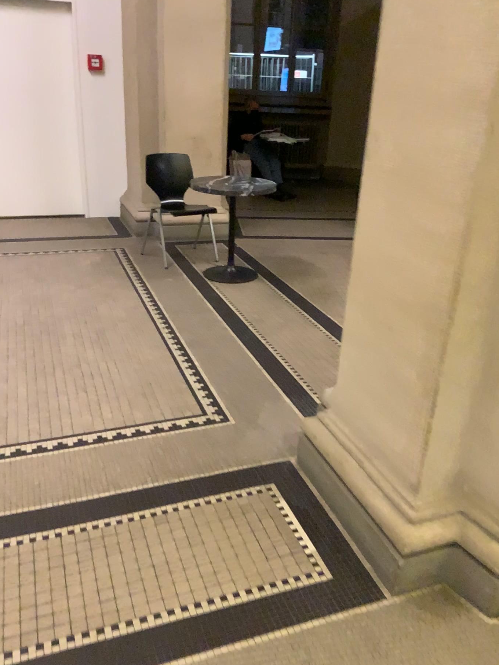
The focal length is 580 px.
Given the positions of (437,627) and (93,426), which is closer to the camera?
(437,627)

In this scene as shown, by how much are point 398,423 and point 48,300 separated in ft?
9.22

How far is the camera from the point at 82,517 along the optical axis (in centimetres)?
204

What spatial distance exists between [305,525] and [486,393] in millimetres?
787

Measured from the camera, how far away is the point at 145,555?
1.89 metres

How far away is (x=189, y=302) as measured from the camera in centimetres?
398

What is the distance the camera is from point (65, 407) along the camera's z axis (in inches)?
106

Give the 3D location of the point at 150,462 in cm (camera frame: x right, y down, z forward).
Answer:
(-39, 52, 233)

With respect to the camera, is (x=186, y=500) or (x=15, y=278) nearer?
(x=186, y=500)

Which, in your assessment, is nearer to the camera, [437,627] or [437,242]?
[437,242]

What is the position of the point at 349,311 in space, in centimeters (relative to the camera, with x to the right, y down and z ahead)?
(35, -7, 203)

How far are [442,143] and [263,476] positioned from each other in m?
1.38

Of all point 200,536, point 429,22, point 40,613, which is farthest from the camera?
point 200,536

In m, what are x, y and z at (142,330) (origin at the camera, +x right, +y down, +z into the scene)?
(-0.64, -0.01, 3.53)

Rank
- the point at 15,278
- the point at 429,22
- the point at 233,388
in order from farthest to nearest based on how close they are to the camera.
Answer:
the point at 15,278, the point at 233,388, the point at 429,22

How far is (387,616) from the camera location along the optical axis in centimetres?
173

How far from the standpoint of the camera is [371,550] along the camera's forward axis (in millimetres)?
1879

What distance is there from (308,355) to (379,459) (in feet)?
4.57

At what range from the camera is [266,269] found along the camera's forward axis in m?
4.74

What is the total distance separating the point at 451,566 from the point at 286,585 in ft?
1.68

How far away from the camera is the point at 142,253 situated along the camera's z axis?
499 centimetres

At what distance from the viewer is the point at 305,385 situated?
9.82ft

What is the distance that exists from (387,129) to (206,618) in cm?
152
